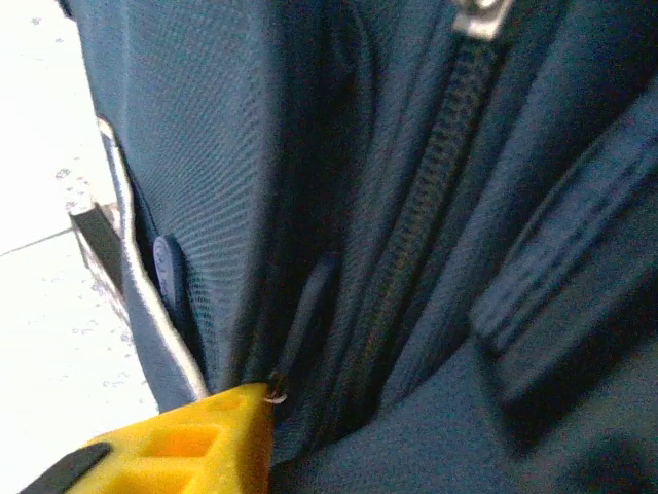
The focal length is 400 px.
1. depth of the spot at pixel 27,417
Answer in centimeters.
66.3 cm or so.
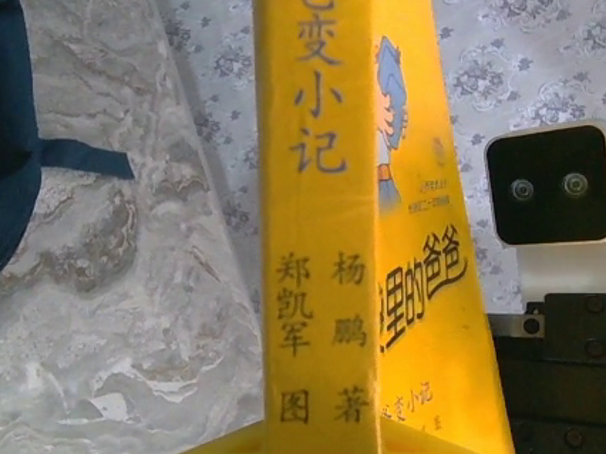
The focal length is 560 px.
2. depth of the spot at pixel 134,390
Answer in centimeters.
42.3 cm or so.
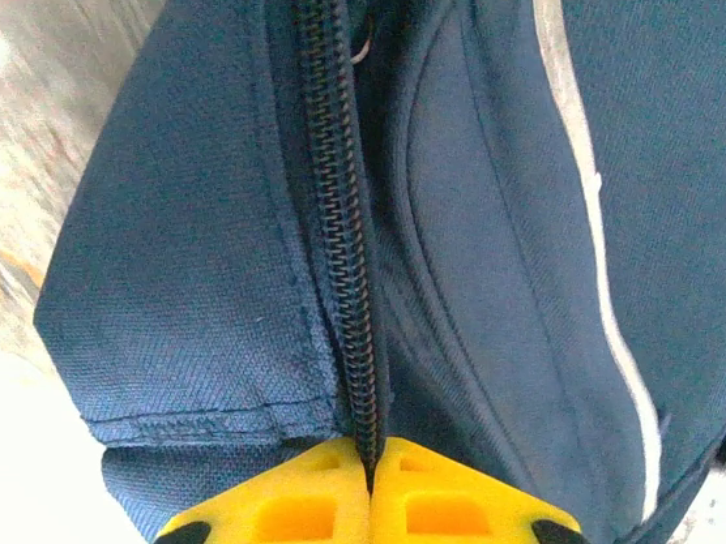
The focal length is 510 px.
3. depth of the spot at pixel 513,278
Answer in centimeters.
14.2 cm or so.
